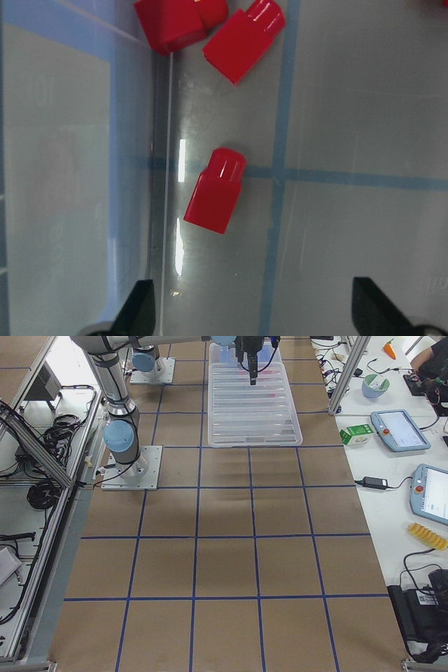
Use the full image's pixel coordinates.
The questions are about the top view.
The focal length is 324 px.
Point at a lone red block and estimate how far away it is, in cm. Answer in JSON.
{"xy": [215, 192], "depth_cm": 22.5}
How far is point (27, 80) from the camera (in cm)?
12.6
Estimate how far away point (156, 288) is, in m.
0.275
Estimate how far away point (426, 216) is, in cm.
26.0
